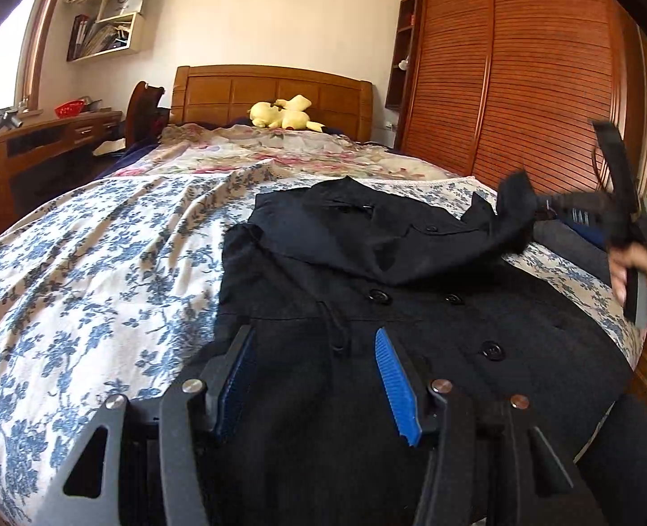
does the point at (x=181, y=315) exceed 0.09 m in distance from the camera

yes

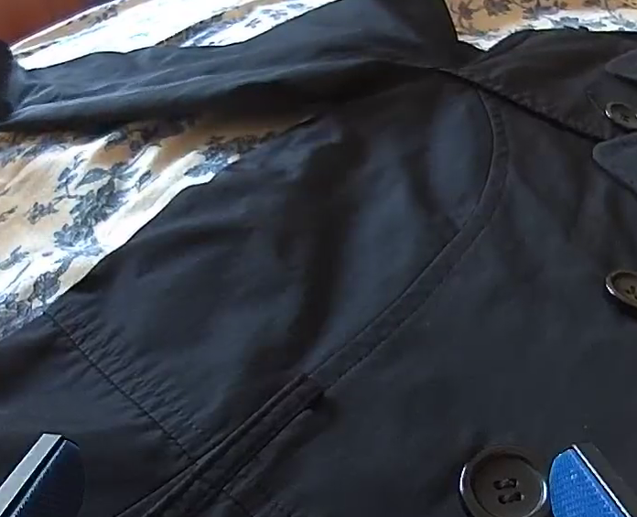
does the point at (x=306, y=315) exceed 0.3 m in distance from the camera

no

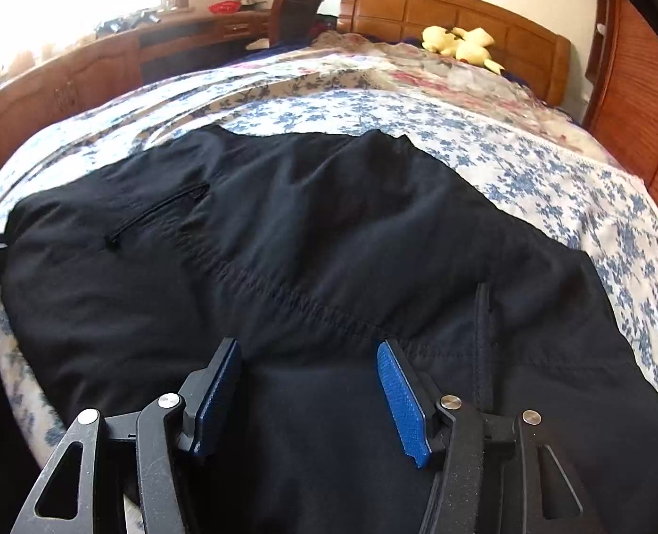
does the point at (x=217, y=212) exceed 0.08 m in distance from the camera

yes

